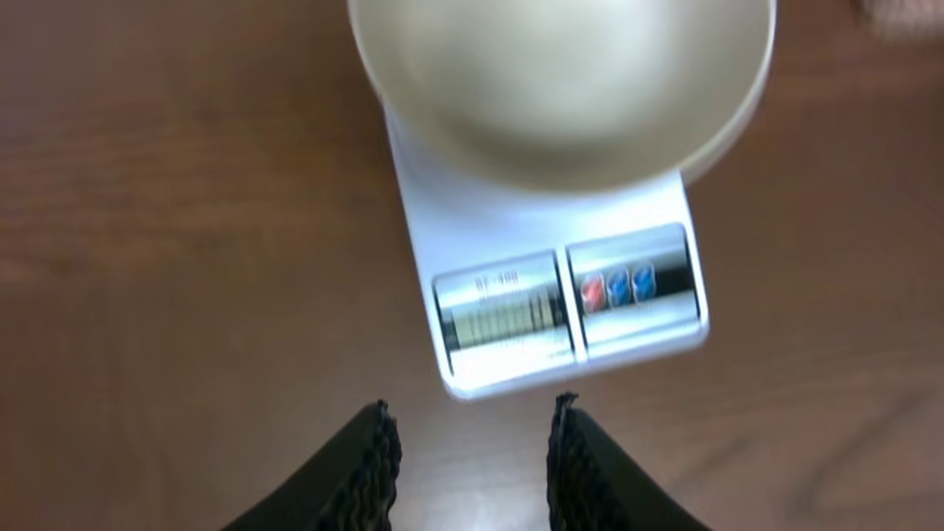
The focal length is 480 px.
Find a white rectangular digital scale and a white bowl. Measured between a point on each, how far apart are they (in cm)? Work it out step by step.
White rectangular digital scale: at (562, 282), depth ≈ 25.6 cm
White bowl: at (571, 96), depth ≈ 24.5 cm
Offset across the image ≈ 9.6 cm
Depth offset = 25.6 - 24.5 = 1.1 cm
Distance = √(offset across the image² + depth offset²) = √(9.6² + 1.1²) = 9.7 cm
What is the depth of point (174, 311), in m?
0.263
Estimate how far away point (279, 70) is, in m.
0.278
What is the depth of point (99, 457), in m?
0.253
